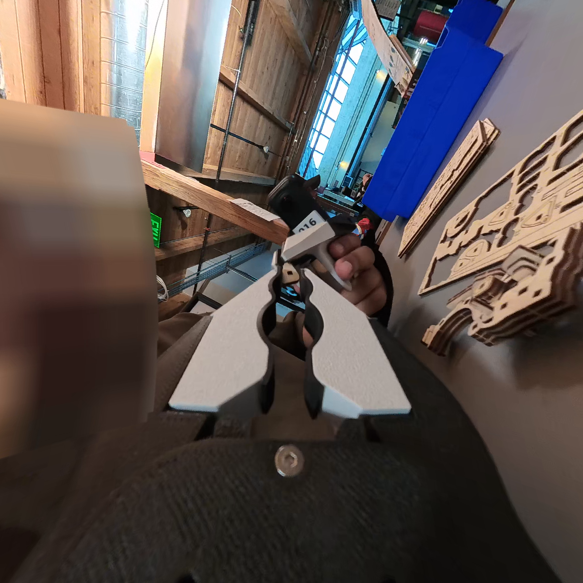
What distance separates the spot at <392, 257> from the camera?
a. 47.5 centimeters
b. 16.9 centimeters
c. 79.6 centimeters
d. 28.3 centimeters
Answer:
a
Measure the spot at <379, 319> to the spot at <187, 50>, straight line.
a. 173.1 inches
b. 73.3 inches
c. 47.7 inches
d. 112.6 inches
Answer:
d
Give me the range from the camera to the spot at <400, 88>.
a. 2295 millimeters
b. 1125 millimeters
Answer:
b
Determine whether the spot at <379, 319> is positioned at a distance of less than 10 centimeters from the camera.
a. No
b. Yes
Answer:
a
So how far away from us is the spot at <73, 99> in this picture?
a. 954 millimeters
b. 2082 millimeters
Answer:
b
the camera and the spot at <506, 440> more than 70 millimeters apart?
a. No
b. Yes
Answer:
b
